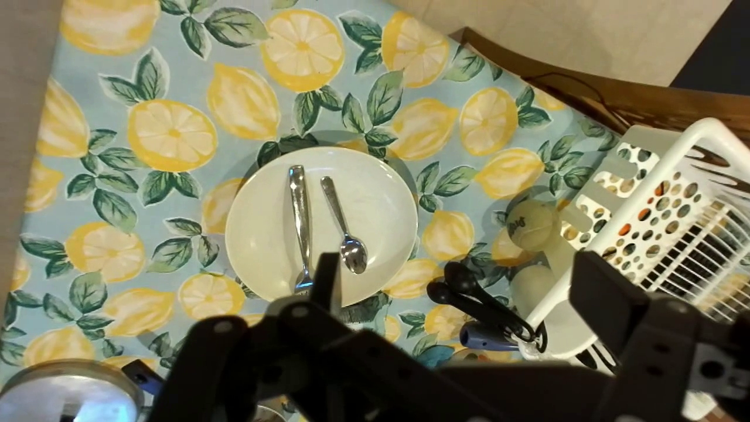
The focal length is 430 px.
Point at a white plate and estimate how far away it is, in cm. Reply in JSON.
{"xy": [376, 198], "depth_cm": 49.9}
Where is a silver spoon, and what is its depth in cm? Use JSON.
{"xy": [353, 251], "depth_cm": 51.7}
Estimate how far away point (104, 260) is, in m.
0.468
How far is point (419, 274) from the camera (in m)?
0.589
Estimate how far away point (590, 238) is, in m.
0.528
